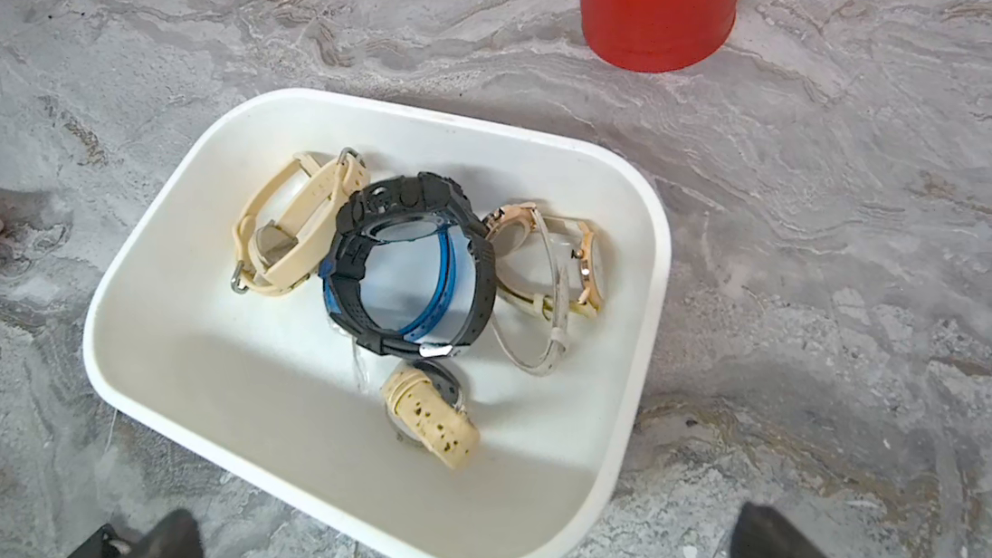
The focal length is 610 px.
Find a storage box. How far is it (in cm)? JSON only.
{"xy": [300, 405], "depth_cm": 30.4}
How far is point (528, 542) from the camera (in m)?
0.204
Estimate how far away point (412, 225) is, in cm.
28.5
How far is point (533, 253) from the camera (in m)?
0.308
